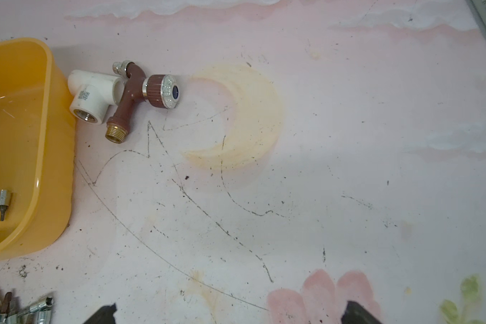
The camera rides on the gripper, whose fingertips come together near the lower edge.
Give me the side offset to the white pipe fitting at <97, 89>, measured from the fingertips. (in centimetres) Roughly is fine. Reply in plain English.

16 cm to the left or so.

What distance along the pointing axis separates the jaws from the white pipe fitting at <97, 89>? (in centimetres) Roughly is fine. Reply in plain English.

That'd be 25 cm.

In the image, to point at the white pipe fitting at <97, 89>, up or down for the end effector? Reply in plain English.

Shift up, then it points at the white pipe fitting at <97, 89>.

